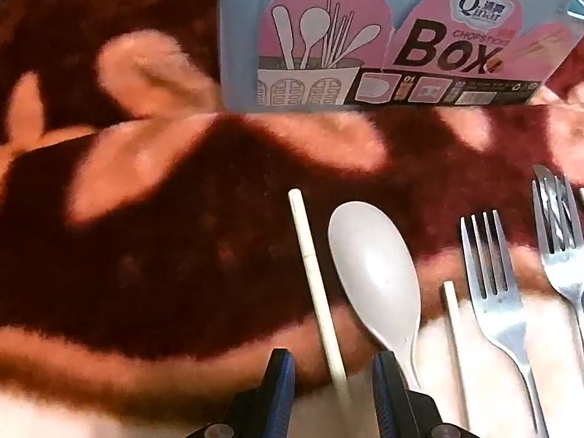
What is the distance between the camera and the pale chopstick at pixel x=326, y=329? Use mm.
125 mm.
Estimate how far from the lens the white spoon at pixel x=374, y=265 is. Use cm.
13.2 cm.
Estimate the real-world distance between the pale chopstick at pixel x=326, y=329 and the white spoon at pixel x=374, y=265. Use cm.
2.8 cm.
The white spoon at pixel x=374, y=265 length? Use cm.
5.9 cm.
